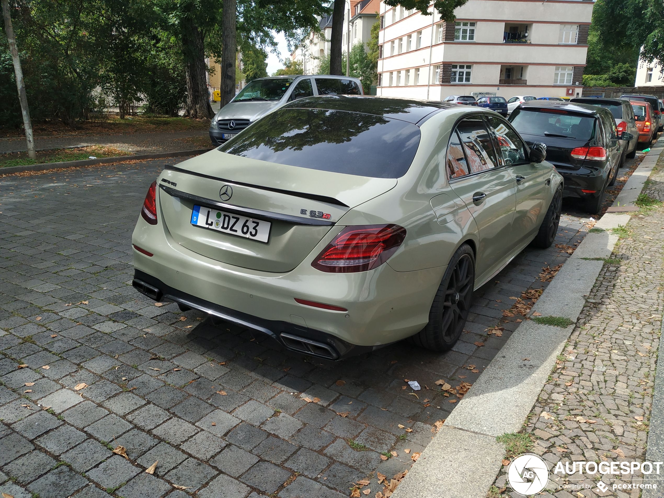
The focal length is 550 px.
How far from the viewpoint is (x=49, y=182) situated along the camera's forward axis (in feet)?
33.6

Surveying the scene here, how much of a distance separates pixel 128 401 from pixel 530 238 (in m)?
4.66

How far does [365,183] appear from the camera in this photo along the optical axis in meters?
3.29

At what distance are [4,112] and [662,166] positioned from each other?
62.3 feet

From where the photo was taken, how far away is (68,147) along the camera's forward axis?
577 inches

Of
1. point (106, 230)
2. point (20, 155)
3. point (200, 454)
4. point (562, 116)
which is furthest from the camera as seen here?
point (20, 155)

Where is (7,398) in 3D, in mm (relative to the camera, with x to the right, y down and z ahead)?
(-1858, 857, 3125)

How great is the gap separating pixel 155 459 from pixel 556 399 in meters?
2.29

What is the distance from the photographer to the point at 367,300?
3.03 m

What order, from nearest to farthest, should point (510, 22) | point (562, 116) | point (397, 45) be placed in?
point (562, 116) < point (510, 22) < point (397, 45)

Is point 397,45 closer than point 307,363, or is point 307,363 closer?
point 307,363

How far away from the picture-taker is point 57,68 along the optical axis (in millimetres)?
17672

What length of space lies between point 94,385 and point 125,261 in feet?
8.16

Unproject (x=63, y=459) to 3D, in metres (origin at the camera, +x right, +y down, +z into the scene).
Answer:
(-1.30, 1.02, 2.65)

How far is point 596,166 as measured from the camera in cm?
874

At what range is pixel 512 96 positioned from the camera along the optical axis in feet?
187

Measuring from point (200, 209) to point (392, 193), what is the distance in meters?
1.20

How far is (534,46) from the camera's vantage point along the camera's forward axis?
57.0m

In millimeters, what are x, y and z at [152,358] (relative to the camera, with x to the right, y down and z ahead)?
(-1212, 743, 3688)

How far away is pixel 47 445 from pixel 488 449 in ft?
7.35

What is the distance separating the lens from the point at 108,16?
66.3ft

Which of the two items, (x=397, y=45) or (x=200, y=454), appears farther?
(x=397, y=45)

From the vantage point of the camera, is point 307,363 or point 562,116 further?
point 562,116
